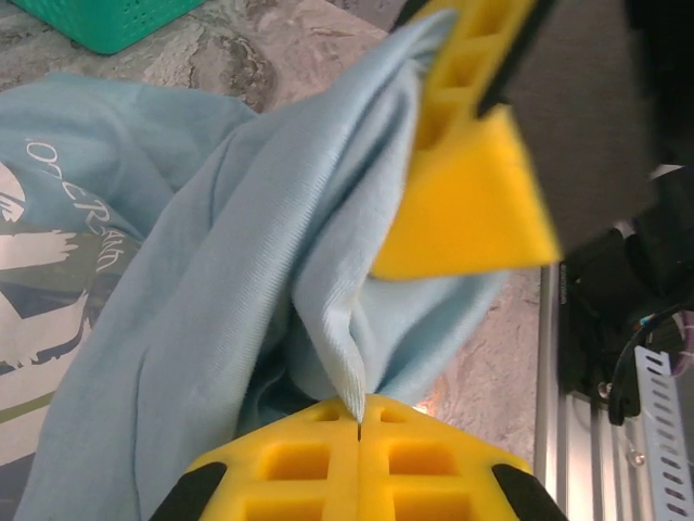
Q1. How much distance separates the camera from the shirt located at 347,379?
A1. 7.9 cm

Q2. Please estimate how far the shirt located at 347,379 lies from pixel 599,84.
A2. 7.0 cm

Q3. how far pixel 659,303 from pixel 474,23
A3. 32.5 cm

